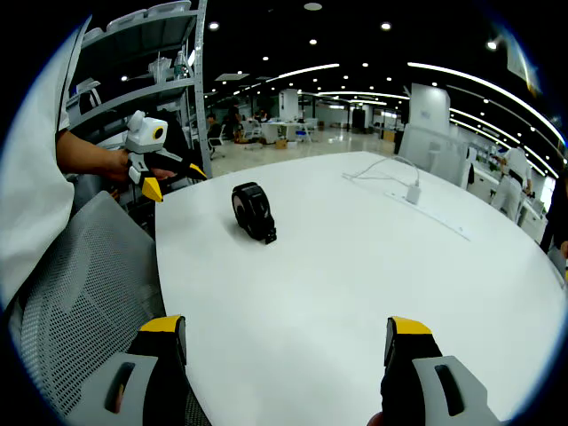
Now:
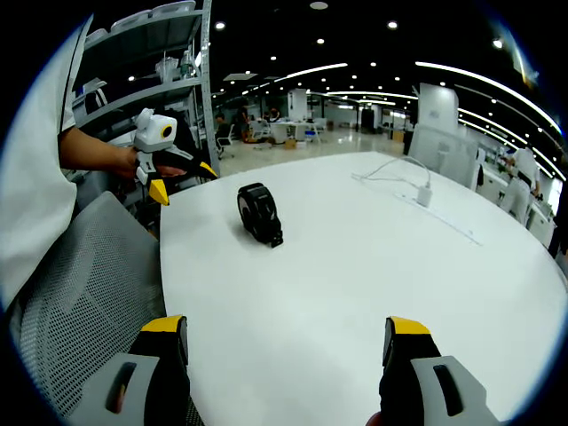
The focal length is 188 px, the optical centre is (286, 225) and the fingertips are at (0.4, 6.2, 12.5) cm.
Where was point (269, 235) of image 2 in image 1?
[263, 232]
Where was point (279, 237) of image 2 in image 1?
[273, 234]
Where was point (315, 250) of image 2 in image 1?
[308, 247]
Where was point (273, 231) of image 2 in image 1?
[267, 228]
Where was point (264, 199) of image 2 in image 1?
[258, 197]
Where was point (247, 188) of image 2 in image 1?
[241, 187]
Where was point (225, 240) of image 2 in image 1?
[221, 238]
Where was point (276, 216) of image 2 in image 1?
[269, 213]
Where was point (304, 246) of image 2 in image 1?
[299, 244]
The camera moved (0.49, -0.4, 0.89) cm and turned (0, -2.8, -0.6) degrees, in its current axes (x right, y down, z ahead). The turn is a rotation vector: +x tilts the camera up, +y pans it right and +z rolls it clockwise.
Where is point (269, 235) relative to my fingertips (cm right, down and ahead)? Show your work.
Same point in image 1: (263, 232)
Lens distortion: small
With the camera's turn undone = (263, 232) rotated by (0, 2.8, 0.6) degrees = (272, 232)
Disparity in x = 272 - 269 = 3 px, too small to triangulate
Estimated depth ≈ 30.3 cm
Right of the camera = (x - centre x) * depth / focal length = (269 - 286) * 30.3 / 188 = -2.7 cm
Down from the camera = (y - centre y) * depth / focal length = (235 - 225) * 30.3 / 188 = 1.6 cm
Offset = (right, down, depth) - fingertips = (-2.7, 1.6, 30.3) - (0.4, 6.2, 12.5) = (-3.1, -4.6, 17.8) cm
Would closing now pinch that exact spot? no
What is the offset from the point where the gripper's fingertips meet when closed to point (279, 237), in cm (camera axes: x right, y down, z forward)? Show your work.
Same point in image 1: (273, 234)
Lens distortion: small
With the camera's turn undone = (273, 234) rotated by (0, 2.8, 0.6) degrees = (282, 234)
Disparity in x = 282 - 279 = 3 px, too small to triangulate
Estimated depth ≈ 30.4 cm
Right of the camera = (x - centre x) * depth / focal length = (279 - 286) * 30.4 / 188 = -1.1 cm
Down from the camera = (y - centre y) * depth / focal length = (237 - 225) * 30.4 / 188 = 1.9 cm
Offset = (right, down, depth) - fingertips = (-1.1, 1.9, 30.4) - (0.4, 6.2, 12.5) = (-1.5, -4.3, 17.9) cm
Would closing now pinch that exact spot? no
